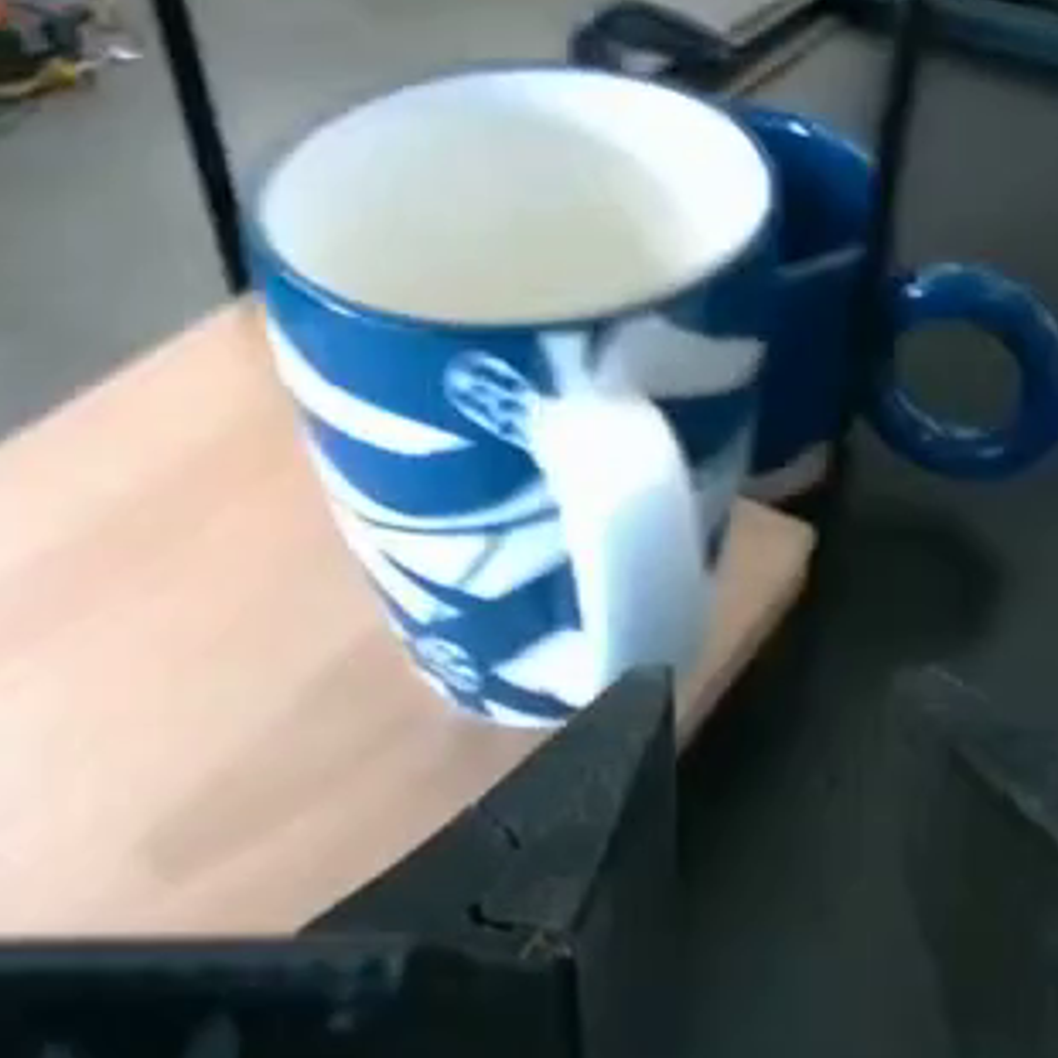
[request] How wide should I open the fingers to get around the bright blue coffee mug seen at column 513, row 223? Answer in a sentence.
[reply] A grasp on the bright blue coffee mug seen at column 513, row 223 requires a jaw opening of about 77 mm.
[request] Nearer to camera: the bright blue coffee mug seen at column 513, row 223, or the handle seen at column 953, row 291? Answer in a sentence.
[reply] The bright blue coffee mug seen at column 513, row 223 and the handle seen at column 953, row 291 differ in depth, and the closer of them is the bright blue coffee mug.
